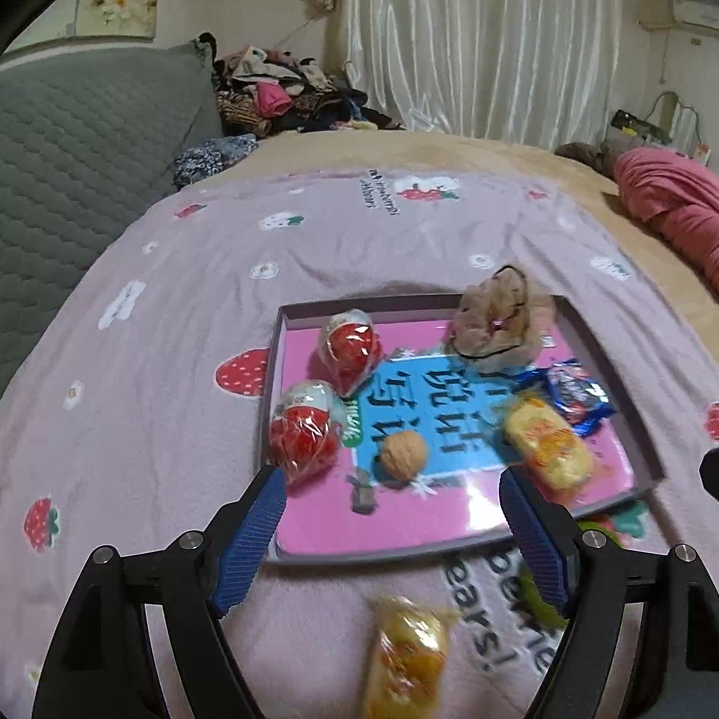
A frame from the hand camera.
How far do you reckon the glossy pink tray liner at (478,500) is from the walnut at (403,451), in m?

About 0.067 metres apart.

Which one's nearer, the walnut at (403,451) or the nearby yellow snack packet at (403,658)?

the nearby yellow snack packet

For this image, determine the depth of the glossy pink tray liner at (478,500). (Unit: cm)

22.9 centimetres from the camera.

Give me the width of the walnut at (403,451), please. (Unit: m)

I'd say 0.033 metres.

